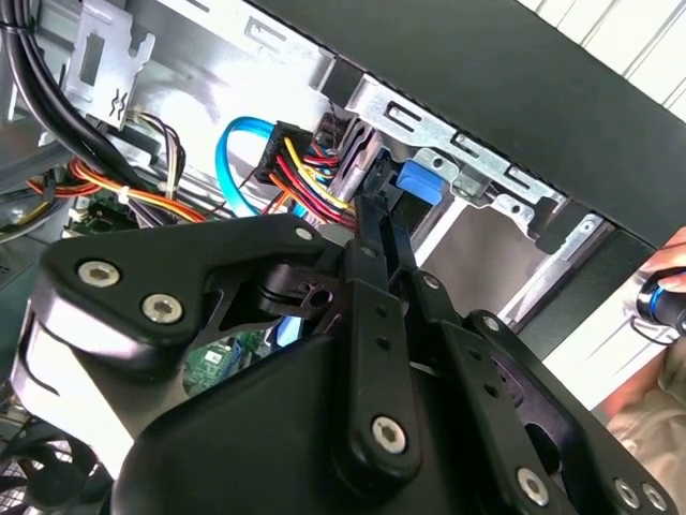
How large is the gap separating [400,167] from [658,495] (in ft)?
0.385

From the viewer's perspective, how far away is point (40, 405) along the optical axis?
7.7 centimetres

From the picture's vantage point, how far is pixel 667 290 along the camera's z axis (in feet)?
1.081

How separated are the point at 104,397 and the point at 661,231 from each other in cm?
17.0

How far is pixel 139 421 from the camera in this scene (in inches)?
2.54

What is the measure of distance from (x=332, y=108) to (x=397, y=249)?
0.178 metres

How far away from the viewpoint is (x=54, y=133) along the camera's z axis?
0.609 ft

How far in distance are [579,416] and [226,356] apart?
334 mm

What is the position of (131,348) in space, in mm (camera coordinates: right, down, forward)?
(-33, 15, 66)

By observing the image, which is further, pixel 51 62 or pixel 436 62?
pixel 51 62

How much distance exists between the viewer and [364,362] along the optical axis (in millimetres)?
77

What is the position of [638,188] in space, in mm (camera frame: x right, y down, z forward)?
(97, -22, 138)

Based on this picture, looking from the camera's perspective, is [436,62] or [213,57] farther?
[213,57]

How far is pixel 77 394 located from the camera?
69 mm

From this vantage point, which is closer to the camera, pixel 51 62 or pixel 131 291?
pixel 131 291

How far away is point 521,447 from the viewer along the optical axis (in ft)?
0.236

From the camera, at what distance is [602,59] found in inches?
11.10

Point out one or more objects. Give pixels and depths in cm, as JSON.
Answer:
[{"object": "blue carrier", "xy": [416, 182], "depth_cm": 15.0}]
